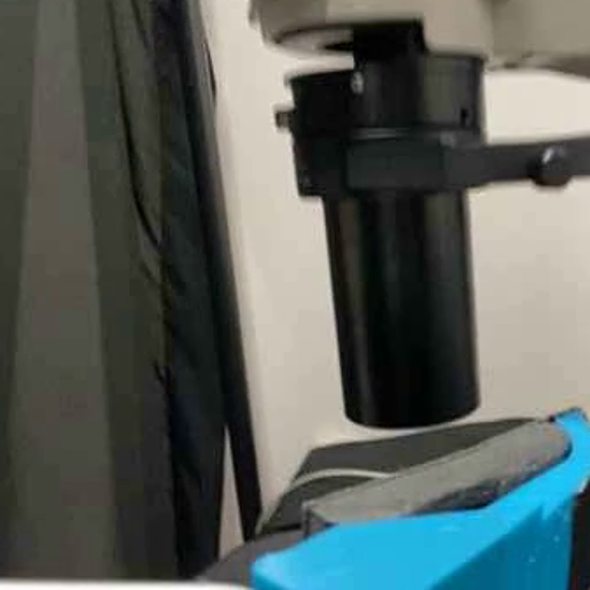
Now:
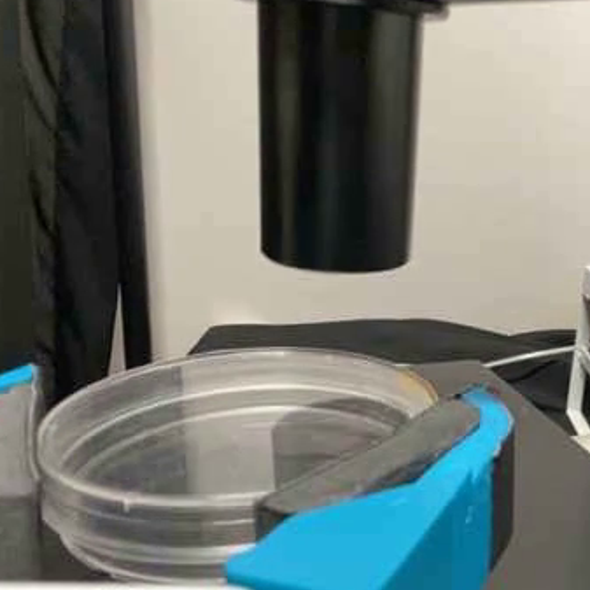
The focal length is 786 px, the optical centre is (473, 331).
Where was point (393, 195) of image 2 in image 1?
[457, 352]
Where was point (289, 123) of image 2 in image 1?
[359, 302]
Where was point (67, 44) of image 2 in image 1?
[165, 208]
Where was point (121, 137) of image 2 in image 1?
[218, 283]
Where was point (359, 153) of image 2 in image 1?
[423, 320]
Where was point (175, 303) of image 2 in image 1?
[278, 430]
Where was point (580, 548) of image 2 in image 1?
out of view
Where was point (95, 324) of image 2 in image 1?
[207, 459]
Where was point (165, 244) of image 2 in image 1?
[264, 375]
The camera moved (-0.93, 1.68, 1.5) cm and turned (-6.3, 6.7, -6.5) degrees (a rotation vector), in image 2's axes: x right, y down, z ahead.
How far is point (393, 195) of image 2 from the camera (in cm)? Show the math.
Same point in image 1: (457, 352)
Lens distortion: small
Corrected for the turn = (457, 352) rotated by (6.3, -6.7, 6.5) degrees = (367, 258)
Parallax in y = 258 − 195 = 63 px
Pixels from centre = 258 − 331 = -73 px
Depth = (focal length × move down − pixels from centre × move ahead) / parallax = (786 × 1.68 − (-73) × 1.5) / 63 = (1320.48 − (-109.5)) / 63 = 1429.98 / 63 = 22.7 cm
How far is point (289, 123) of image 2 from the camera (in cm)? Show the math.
Same point in image 1: (359, 302)
Lens distortion: small
Corrected for the turn = (359, 302) rotated by (6.3, -6.7, 6.5) degrees = (271, 194)
Parallax in y = 194 − 123 = 71 px
Pixels from centre = 194 − 331 = -137 px
Depth = (focal length × move down − pixels from centre × move ahead) / parallax = (786 × 1.68 − (-137) × 1.5) / 71 = (1320.48 − (-205.5)) / 71 = 1525.98 / 71 = 21.5 cm
